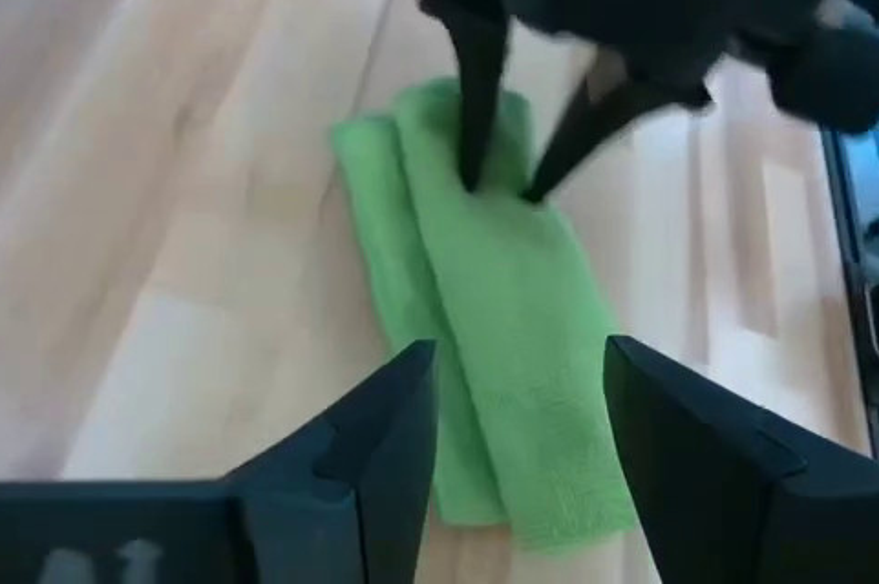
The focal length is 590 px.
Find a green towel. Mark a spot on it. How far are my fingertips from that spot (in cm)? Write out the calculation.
Where the fingertips would meet: pixel (518, 365), depth ~ 11.0 cm
Green towel: pixel (481, 276), depth ~ 21.1 cm
Ahead = object depth - fingertip depth = 21.1 - 11.0 = 10.1 cm
Right of the fingertips ~ -0.4 cm
Down from the fingertips ~ -1.4 cm
Straight-line distance = sqrt(ahead**2 + right**2 + down**2) = sqrt(10.1**2 + (-0.4)**2 + (-1.4)**2) = 10.2 cm
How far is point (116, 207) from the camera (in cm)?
18.2
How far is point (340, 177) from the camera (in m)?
0.22
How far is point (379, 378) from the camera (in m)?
0.09
